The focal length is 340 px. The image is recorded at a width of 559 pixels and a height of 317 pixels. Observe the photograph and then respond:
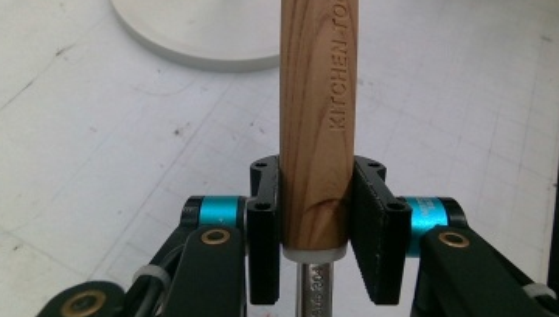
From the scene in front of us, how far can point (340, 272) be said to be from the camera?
0.200 m

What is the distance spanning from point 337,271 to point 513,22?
0.304m

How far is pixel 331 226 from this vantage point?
0.263ft

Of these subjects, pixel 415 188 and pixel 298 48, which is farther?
pixel 415 188

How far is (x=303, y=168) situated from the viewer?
0.081 meters

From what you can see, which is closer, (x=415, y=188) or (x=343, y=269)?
(x=343, y=269)

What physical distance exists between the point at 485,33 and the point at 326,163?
12.60 inches

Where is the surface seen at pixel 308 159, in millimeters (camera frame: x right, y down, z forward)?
(7, 0, 80)

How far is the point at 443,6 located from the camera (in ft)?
1.075

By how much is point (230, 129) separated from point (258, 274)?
0.582 feet

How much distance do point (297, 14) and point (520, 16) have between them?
357 mm

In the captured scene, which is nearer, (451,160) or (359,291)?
(359,291)

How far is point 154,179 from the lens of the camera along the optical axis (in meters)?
0.218

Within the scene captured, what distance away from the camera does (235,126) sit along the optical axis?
243 mm

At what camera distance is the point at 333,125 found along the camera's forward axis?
8.1cm

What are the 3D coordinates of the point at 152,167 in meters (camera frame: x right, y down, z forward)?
(-0.083, 0.006, 0.222)

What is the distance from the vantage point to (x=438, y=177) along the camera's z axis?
0.777ft

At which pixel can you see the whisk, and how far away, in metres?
(317, 129), 0.081 metres
